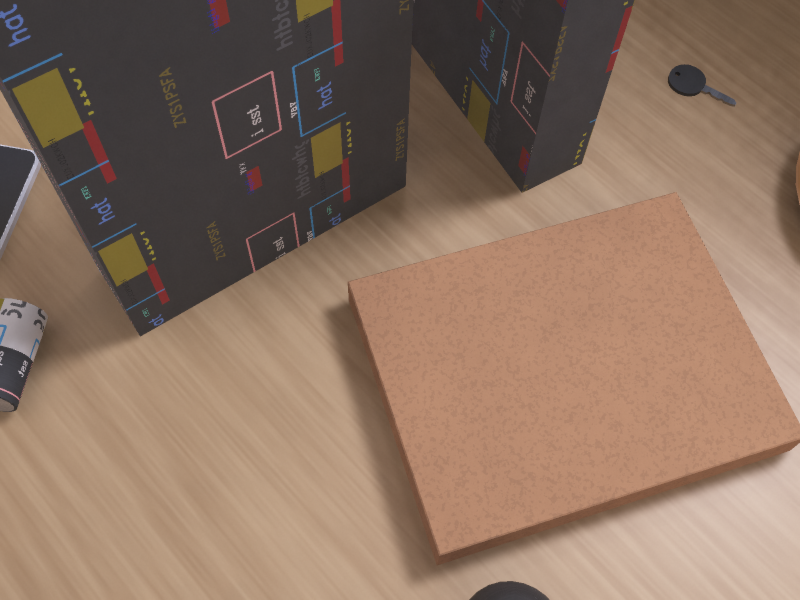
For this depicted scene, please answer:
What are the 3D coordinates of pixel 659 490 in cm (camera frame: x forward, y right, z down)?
(55.4, 15.0, 11.0)

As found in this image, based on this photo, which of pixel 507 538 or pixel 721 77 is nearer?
pixel 507 538

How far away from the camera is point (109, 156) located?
45.5cm

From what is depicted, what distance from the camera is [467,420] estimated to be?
55.2 cm

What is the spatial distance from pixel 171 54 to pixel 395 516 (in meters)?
0.285

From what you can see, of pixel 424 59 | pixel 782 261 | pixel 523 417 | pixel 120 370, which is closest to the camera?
pixel 523 417

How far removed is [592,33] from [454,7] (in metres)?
0.119

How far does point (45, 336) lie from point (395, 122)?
257 millimetres

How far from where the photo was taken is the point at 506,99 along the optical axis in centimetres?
61.1

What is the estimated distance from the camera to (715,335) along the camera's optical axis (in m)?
0.580

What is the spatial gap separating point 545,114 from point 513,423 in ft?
0.616

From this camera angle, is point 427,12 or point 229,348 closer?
point 229,348

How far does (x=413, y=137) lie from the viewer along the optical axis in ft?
2.217

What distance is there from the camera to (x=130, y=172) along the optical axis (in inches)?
18.61

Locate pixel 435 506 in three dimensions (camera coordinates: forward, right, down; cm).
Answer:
(52.9, 2.0, 11.4)

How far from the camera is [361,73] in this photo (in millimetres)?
523

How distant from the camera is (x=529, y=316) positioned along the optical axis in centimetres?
58.3
